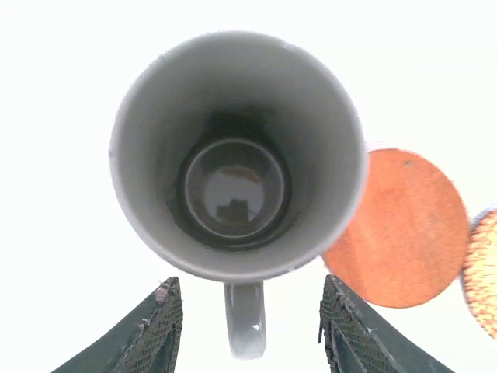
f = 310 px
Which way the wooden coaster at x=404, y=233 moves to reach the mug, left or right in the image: left.
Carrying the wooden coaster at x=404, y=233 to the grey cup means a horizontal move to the left in the frame.
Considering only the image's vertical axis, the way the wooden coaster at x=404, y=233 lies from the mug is down.
